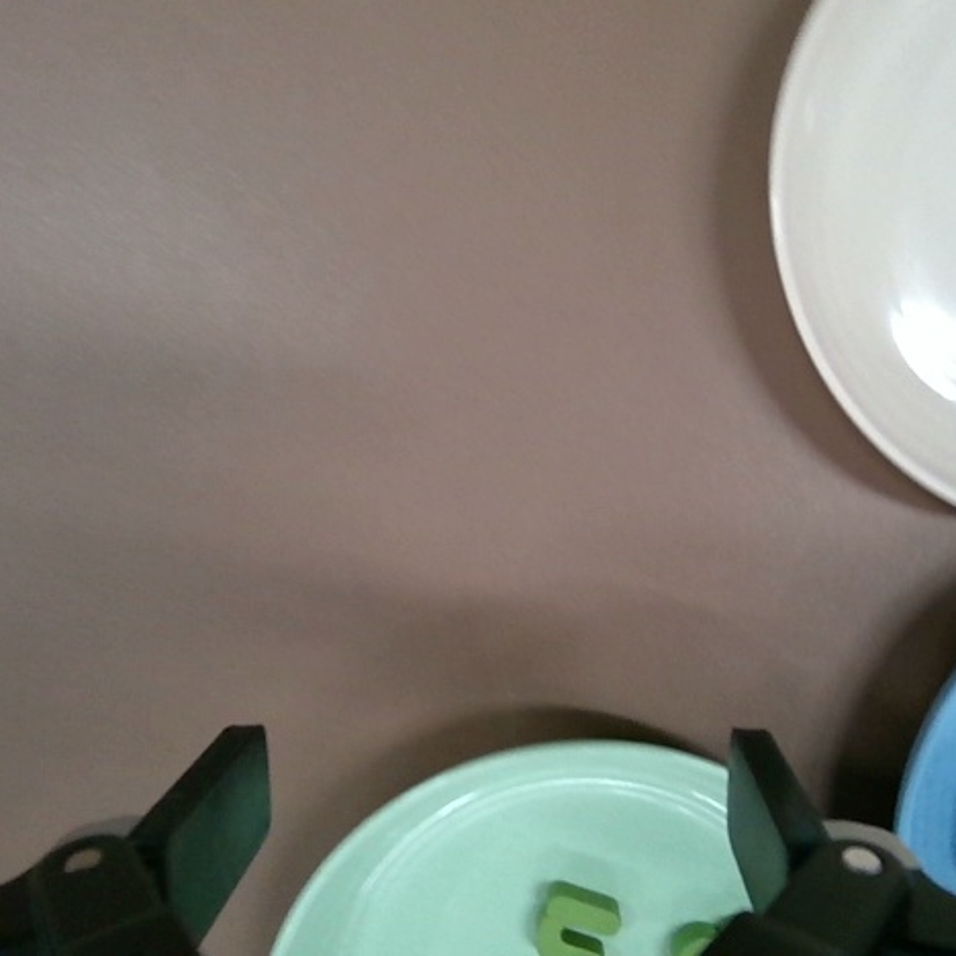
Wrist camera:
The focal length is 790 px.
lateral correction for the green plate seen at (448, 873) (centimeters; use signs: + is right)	-2.1
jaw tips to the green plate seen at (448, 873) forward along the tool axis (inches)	3.1
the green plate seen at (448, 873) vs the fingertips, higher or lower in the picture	lower
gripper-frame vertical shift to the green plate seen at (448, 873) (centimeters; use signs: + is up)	-7.1
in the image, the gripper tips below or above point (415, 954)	above
